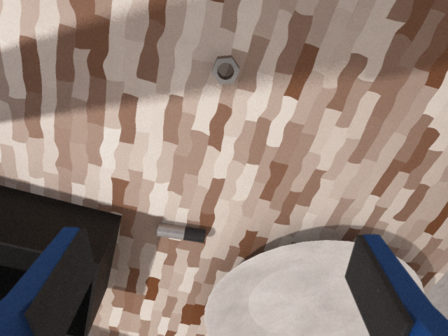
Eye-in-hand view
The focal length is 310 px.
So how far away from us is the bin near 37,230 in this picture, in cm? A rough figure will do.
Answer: Approx. 28 centimeters.
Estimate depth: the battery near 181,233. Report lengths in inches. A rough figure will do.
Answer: Approx. 13 inches.
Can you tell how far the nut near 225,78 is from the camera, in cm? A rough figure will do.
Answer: Approx. 24 centimeters.
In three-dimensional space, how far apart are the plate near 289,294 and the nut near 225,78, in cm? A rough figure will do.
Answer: Approx. 28 centimeters.
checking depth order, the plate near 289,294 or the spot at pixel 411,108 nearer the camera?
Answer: The spot at pixel 411,108.
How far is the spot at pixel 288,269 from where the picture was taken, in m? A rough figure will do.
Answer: Approx. 0.36 meters.
